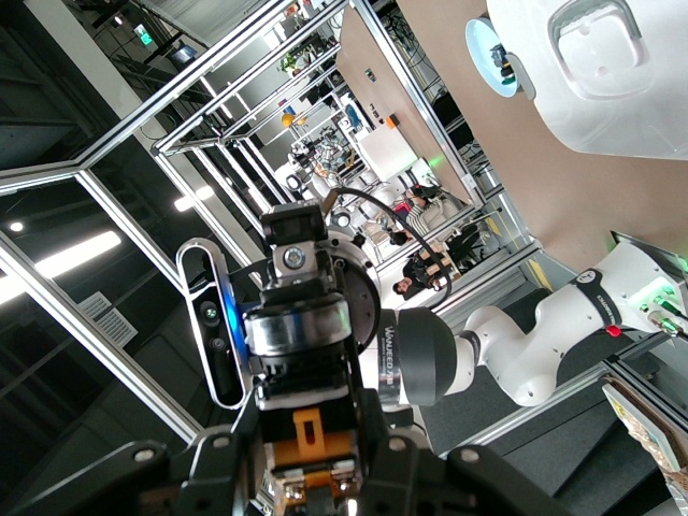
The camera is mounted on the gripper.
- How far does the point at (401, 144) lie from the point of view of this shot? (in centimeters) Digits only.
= 290
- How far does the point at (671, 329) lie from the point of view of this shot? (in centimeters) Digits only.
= 83
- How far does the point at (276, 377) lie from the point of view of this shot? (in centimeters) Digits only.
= 13
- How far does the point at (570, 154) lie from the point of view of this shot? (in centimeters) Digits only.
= 88
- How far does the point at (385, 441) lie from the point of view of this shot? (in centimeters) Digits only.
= 12
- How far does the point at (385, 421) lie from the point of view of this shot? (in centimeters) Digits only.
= 13
